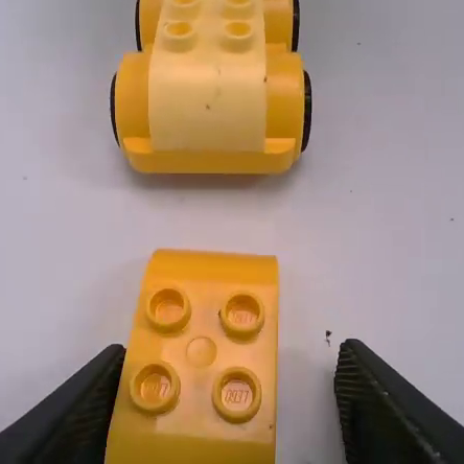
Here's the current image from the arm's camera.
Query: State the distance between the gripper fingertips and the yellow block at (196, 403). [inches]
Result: 0.7 in
